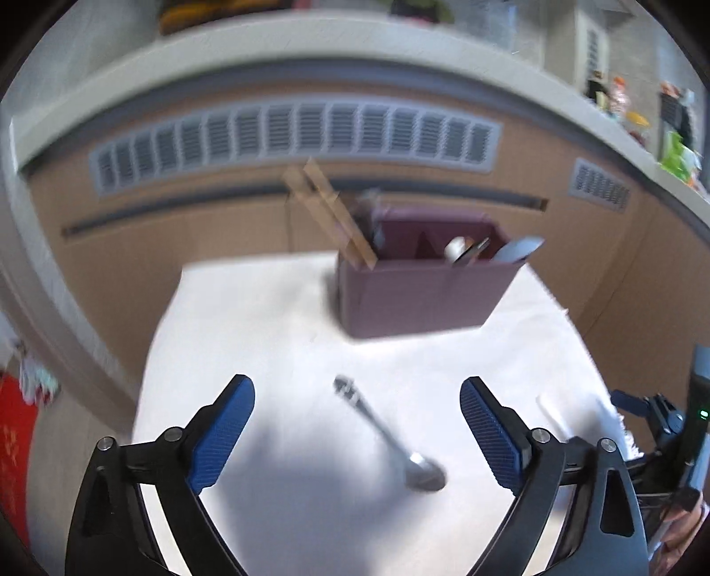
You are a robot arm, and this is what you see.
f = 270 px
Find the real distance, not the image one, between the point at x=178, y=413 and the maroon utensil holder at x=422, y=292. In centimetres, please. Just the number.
25.7
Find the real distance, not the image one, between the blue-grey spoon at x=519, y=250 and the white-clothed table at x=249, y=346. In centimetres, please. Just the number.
29.4
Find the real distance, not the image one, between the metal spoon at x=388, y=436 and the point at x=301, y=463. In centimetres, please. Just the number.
7.7
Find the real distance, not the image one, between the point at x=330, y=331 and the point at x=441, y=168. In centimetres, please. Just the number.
26.6
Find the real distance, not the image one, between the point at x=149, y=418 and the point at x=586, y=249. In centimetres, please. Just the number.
85.6
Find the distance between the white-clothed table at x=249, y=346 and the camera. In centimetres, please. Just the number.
26.9
